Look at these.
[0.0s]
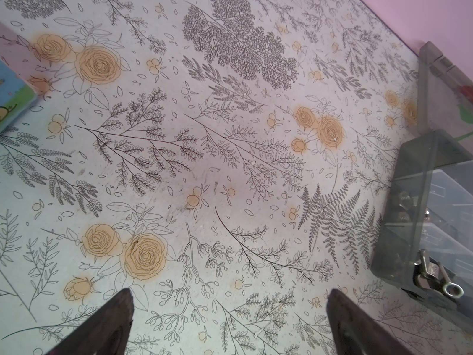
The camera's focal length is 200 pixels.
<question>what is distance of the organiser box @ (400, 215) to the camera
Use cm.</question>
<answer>roughly 25.1 centimetres</answer>
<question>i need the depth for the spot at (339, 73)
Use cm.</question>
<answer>roughly 30.3 centimetres</answer>
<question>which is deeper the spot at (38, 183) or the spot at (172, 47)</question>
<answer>the spot at (172, 47)</answer>
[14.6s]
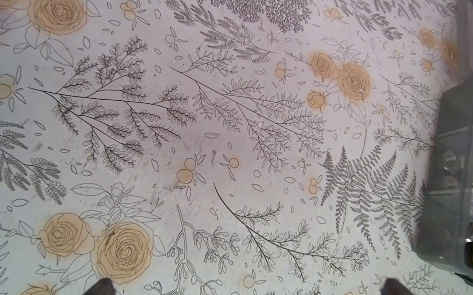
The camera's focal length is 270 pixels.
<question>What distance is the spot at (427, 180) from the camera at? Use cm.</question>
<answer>roughly 28.9 centimetres</answer>
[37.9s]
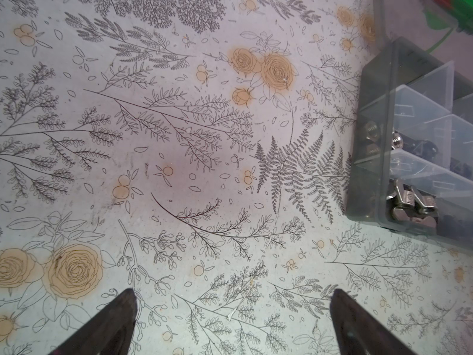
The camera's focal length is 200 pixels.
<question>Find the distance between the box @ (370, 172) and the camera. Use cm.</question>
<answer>roughly 21.3 centimetres</answer>
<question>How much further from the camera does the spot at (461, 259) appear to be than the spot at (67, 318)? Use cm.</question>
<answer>roughly 13.5 centimetres</answer>
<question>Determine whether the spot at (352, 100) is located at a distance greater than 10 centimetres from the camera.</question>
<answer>yes</answer>
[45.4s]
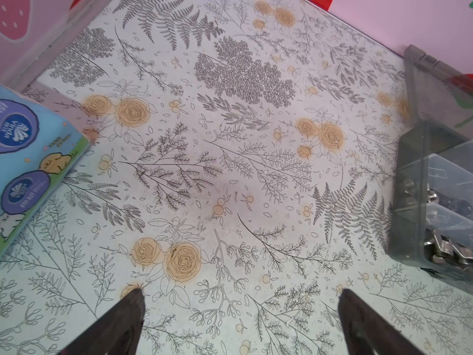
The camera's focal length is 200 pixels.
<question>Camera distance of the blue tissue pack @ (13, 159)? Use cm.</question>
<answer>roughly 16.8 centimetres</answer>
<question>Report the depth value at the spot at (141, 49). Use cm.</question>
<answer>roughly 29.1 centimetres</answer>
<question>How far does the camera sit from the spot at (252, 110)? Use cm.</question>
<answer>roughly 29.3 centimetres</answer>
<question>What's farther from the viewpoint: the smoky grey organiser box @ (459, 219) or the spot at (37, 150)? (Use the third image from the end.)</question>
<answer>the smoky grey organiser box @ (459, 219)</answer>
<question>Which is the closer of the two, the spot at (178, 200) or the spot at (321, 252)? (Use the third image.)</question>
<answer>the spot at (178, 200)</answer>
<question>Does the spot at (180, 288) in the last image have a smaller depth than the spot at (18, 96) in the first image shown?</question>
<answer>no</answer>
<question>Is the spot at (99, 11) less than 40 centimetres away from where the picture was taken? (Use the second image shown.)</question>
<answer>yes</answer>
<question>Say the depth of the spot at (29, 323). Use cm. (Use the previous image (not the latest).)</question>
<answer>roughly 14.1 centimetres</answer>
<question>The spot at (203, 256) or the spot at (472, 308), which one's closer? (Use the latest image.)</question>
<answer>the spot at (203, 256)</answer>
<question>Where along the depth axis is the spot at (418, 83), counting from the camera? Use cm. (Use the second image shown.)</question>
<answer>roughly 31.5 centimetres</answer>
